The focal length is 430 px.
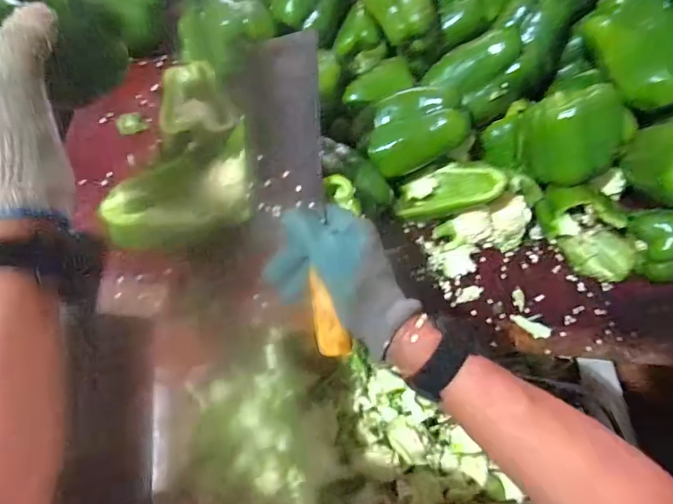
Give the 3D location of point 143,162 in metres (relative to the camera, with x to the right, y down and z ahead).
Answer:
(-0.219, -0.101, 0.462)

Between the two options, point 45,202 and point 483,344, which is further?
point 483,344

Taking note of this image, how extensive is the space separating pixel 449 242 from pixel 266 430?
31.1 centimetres

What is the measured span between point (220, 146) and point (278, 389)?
308mm

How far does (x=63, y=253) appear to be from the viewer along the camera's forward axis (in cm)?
28.2

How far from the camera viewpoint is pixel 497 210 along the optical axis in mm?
454

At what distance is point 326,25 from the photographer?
0.46 m

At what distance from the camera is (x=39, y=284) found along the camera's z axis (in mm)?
262

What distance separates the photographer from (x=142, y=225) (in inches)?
16.29

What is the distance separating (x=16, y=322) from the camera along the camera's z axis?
243 mm

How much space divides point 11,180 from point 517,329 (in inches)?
17.74

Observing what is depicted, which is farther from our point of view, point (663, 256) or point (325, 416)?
point (325, 416)

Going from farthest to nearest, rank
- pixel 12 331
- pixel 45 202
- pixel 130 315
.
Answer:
pixel 130 315, pixel 45 202, pixel 12 331

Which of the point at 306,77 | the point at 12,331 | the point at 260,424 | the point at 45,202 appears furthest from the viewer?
the point at 260,424

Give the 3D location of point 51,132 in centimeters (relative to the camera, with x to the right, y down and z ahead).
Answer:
(-19.4, -8.1, 27.2)

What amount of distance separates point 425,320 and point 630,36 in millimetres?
347

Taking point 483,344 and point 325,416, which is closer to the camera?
point 483,344

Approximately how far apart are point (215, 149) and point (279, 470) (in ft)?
1.24

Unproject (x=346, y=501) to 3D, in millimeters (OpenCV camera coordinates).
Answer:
(8, 290, 509)

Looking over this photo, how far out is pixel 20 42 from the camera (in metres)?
0.24

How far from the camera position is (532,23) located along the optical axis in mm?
473

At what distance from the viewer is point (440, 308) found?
0.46m

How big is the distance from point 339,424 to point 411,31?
44.7 cm
